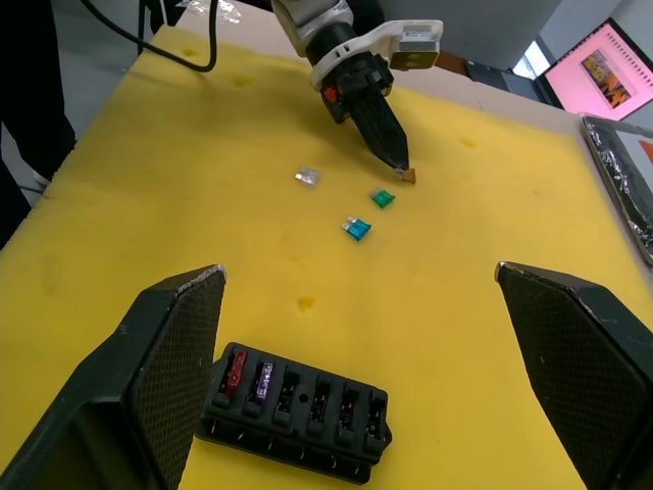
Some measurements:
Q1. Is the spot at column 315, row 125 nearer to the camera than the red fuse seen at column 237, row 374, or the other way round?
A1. The red fuse seen at column 237, row 374.

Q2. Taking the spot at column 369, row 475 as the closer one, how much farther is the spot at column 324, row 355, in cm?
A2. 4.0cm.

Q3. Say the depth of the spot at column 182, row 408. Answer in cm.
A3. 7.3cm.

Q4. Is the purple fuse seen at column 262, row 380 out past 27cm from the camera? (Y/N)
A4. N.

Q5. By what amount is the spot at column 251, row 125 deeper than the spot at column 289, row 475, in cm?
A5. 15.2cm.

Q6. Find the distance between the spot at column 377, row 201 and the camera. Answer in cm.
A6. 32.9cm.

